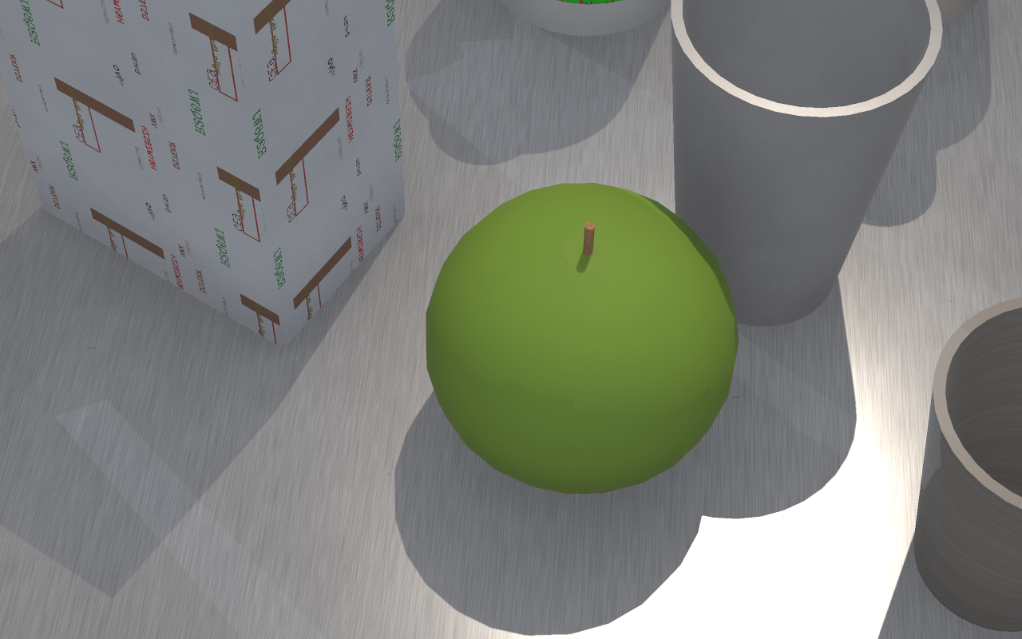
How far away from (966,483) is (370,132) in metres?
0.19

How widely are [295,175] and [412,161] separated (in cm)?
9.3

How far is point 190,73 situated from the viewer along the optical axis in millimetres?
456

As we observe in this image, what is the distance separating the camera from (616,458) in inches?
18.38

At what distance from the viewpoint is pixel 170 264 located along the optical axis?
542 millimetres

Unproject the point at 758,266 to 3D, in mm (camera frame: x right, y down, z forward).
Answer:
(70, -15, 517)

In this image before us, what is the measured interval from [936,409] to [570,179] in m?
0.17

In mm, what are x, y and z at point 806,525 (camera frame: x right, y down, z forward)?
(82, 57, 507)

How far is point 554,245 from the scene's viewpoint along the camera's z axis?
465mm

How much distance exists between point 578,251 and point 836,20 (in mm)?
110

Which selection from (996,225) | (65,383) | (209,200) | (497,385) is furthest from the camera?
(996,225)

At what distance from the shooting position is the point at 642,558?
0.50 metres

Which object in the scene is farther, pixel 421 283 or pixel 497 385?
pixel 421 283

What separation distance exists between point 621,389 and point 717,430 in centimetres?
7.7

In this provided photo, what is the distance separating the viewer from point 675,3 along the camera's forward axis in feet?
1.56

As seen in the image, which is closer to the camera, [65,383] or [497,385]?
[497,385]

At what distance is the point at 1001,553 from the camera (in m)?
0.45

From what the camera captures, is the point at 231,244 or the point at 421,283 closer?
the point at 231,244

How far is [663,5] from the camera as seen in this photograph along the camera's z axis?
0.62m

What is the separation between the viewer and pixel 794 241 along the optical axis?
1.657 feet

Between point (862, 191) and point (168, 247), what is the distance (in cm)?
20.0

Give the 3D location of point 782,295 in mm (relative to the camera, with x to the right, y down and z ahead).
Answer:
(79, -7, 531)

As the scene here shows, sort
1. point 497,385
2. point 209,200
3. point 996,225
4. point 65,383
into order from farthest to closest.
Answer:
1. point 996,225
2. point 65,383
3. point 209,200
4. point 497,385
